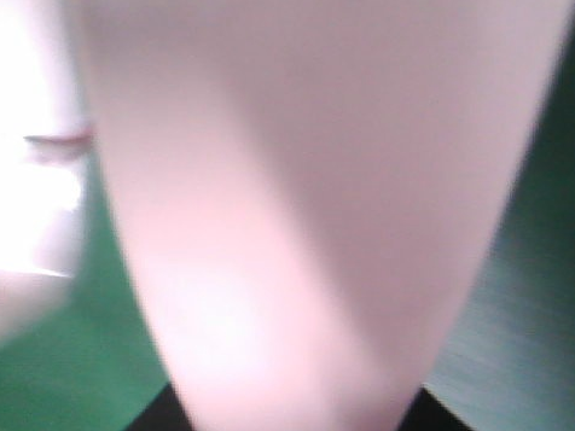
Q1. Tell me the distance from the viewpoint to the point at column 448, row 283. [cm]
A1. The point at column 448, row 283 lies at roughly 8.5 cm from the camera.

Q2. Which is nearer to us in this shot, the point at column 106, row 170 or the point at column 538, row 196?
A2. In this photo, of the point at column 106, row 170 and the point at column 538, row 196, the one closer to the camera is the point at column 106, row 170.

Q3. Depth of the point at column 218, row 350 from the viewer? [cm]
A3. The point at column 218, row 350 lies at roughly 7.7 cm from the camera.

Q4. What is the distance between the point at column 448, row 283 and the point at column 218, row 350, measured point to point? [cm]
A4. The 3D distance between the point at column 448, row 283 and the point at column 218, row 350 comes to 3.4 cm.

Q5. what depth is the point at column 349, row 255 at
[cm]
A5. The point at column 349, row 255 appears at a camera distance of 7.4 cm.

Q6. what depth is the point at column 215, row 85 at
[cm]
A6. The point at column 215, row 85 is at a depth of 6.6 cm.

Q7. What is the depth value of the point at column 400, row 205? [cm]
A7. The point at column 400, row 205 lies at roughly 7.0 cm from the camera.

